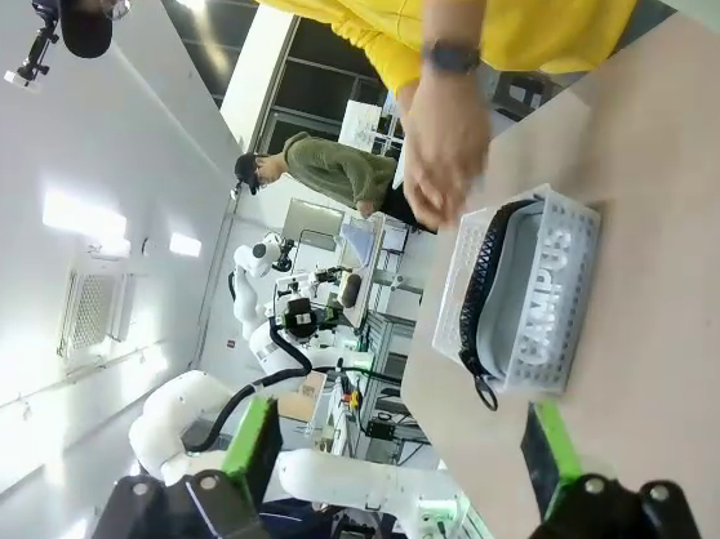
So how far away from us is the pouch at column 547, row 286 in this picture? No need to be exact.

Approx. 43 cm

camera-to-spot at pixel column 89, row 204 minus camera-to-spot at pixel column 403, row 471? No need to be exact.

Approx. 158 cm

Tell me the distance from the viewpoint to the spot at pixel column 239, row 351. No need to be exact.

Approx. 572 cm

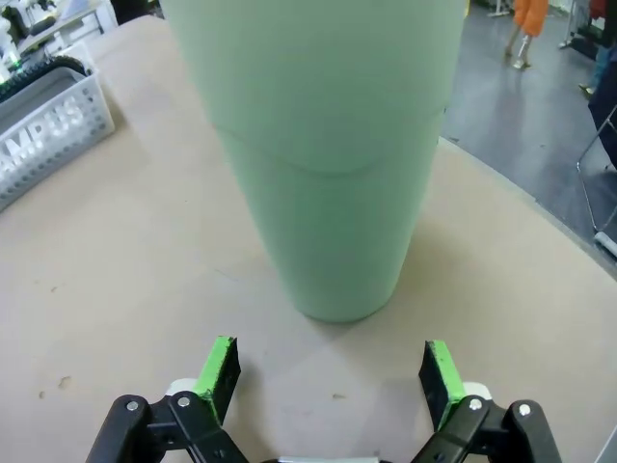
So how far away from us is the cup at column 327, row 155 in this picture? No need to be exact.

Approx. 8 cm

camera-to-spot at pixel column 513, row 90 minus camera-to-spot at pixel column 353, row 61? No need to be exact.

Approx. 165 cm

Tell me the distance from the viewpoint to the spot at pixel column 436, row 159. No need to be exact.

Approx. 25 cm

